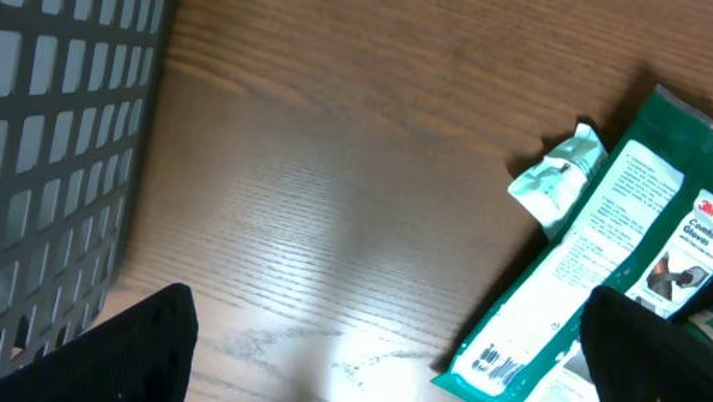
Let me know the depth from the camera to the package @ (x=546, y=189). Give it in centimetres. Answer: Approximately 35.6 centimeters.
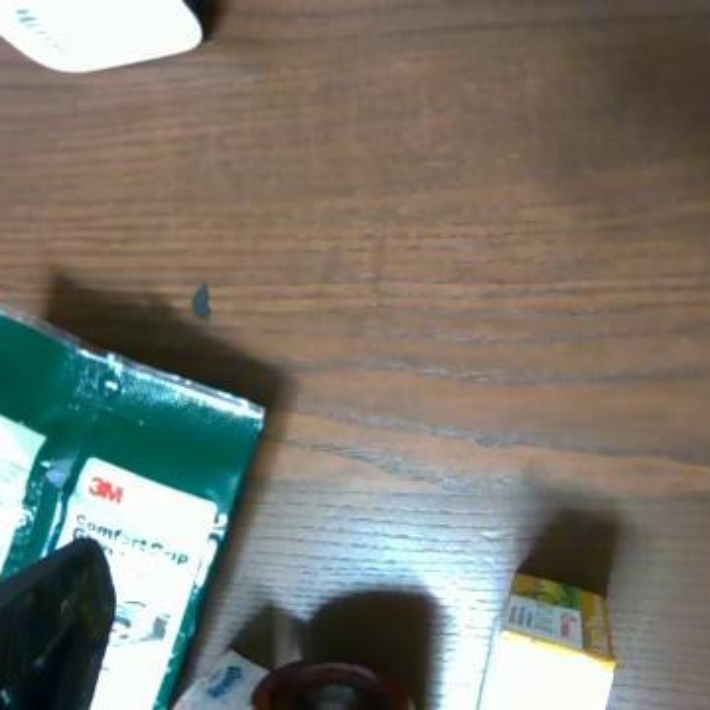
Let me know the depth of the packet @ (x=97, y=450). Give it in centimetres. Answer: Approximately 26.6 centimeters.
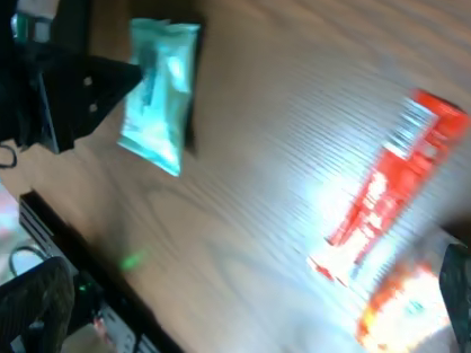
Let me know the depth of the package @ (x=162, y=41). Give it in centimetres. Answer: Approximately 31.7 centimeters.
